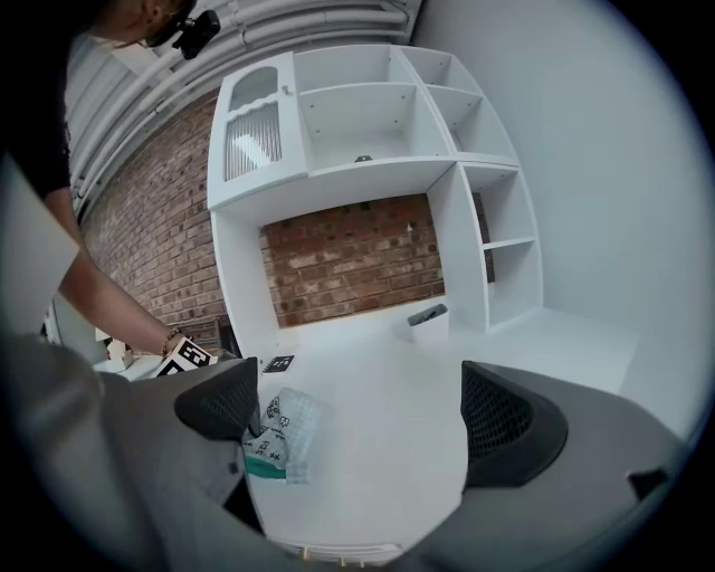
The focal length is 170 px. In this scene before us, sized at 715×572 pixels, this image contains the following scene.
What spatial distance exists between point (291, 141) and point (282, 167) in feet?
0.26

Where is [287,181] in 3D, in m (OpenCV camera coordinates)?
(-0.173, -0.249, 0.367)

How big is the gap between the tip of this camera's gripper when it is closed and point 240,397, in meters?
0.07

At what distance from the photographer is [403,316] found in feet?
2.08

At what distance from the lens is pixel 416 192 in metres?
0.61

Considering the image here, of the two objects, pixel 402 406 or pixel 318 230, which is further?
pixel 318 230

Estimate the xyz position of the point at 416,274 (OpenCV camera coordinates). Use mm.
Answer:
(260, -32, 723)

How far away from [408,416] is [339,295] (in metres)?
0.53

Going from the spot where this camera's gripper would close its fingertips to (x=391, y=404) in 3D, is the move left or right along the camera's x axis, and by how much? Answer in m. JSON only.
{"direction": "right", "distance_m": 0.073}

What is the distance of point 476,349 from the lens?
37.2 centimetres

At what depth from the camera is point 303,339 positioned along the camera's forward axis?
62.6 centimetres

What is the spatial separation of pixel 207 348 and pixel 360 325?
85.7 centimetres

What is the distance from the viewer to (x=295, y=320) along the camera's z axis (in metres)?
0.72

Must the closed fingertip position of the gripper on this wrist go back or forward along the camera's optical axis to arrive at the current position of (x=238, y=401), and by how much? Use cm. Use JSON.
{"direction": "back", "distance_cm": 5.1}

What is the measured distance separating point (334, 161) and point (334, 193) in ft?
0.74

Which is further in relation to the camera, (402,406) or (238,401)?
(402,406)

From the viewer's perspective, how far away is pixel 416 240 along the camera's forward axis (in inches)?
27.99

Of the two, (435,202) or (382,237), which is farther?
(382,237)

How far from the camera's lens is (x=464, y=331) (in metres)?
0.47

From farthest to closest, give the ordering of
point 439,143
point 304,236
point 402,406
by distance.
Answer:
point 304,236, point 439,143, point 402,406

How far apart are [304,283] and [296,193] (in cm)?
37.5

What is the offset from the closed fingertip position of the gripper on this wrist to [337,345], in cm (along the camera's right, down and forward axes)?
(-6.1, 17.3, 46.3)

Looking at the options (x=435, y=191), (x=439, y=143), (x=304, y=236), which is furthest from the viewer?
(x=304, y=236)

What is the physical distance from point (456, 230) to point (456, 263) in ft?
0.36

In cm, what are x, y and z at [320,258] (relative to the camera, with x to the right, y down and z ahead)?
(-15.8, -9.7, 70.0)

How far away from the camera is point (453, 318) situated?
57.0cm

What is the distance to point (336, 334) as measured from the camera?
2.061 feet
